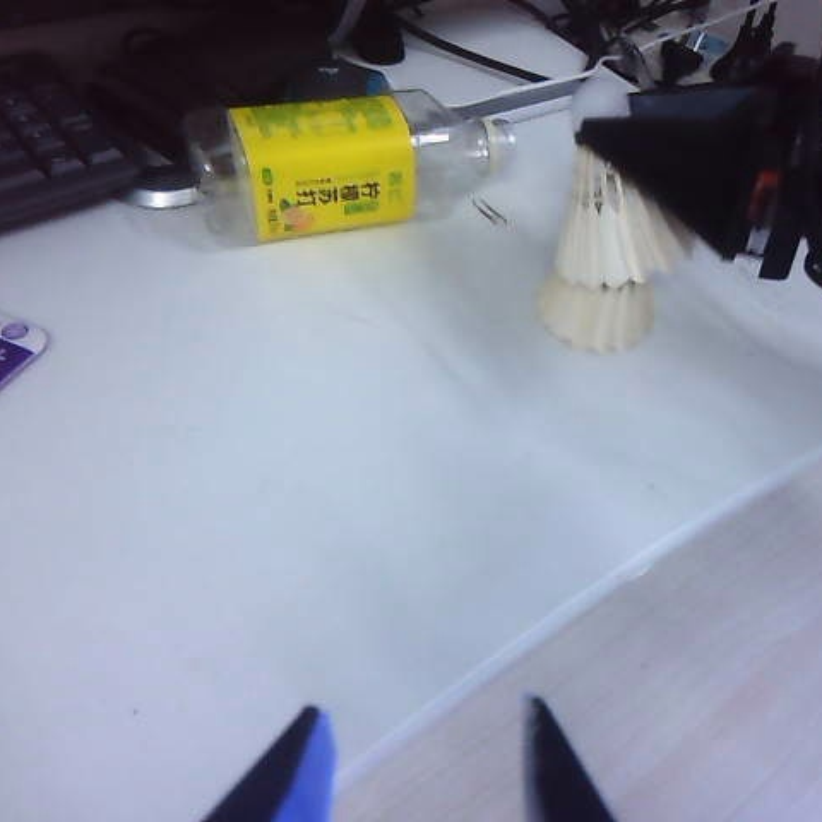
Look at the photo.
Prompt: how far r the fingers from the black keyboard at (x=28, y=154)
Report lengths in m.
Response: 0.404

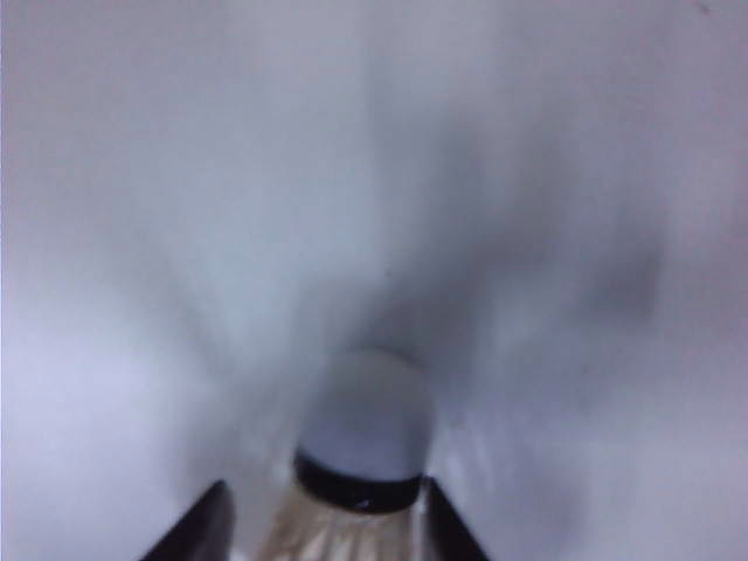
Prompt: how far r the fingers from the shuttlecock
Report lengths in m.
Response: 0.018

